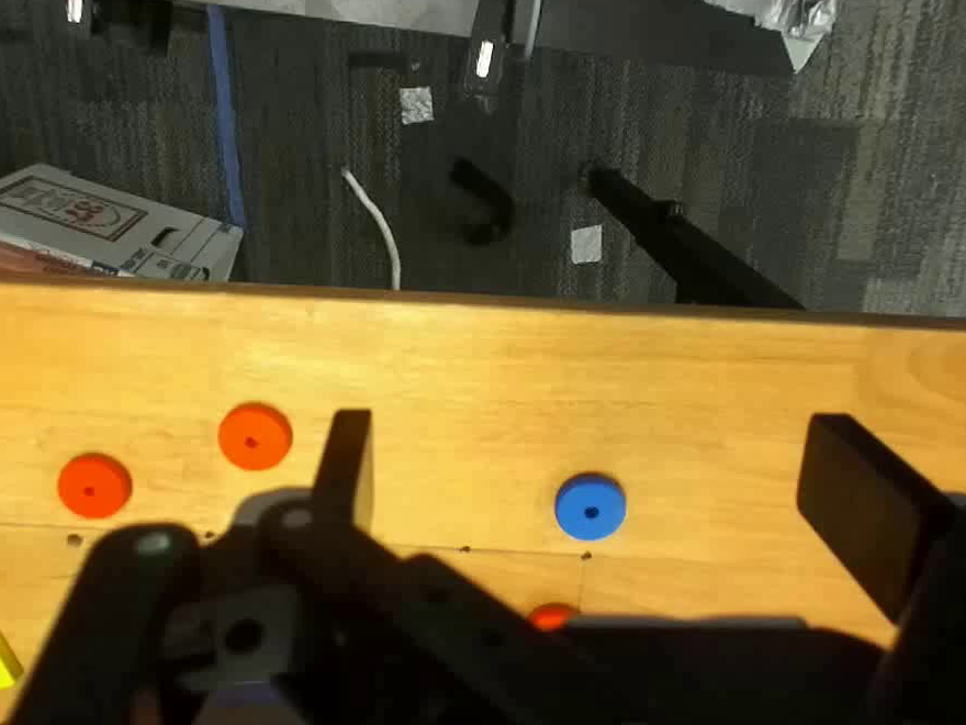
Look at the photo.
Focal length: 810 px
1. gripper aperture needed for the blue disc at (590, 506)?
A) 12mm B) 18mm C) 38mm D) 26mm
C
2. If I'm looking through this camera, how far away is the blue disc at (590, 506)?
A) 430mm B) 223mm
A
